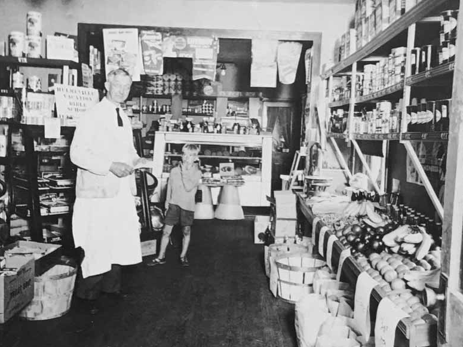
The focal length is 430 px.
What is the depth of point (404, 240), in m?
2.56
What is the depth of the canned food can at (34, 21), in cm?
545.7
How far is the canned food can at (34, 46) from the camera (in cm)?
550.0
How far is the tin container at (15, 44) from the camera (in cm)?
549.2
